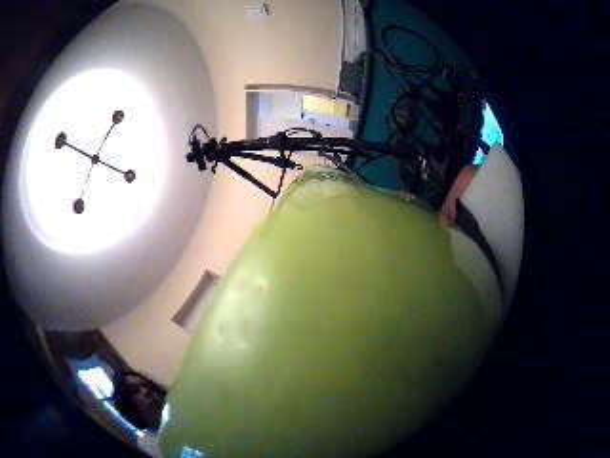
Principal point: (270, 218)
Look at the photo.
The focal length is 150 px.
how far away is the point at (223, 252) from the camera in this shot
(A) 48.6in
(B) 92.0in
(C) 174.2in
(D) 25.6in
C
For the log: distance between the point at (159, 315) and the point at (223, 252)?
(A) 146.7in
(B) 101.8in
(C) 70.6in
B
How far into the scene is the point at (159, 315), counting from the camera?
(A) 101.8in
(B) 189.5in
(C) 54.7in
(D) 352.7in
A
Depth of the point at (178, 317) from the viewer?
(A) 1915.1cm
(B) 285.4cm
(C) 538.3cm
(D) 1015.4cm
B
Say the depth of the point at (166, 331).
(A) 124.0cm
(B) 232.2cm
B
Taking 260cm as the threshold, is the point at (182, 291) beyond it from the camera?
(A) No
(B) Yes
B
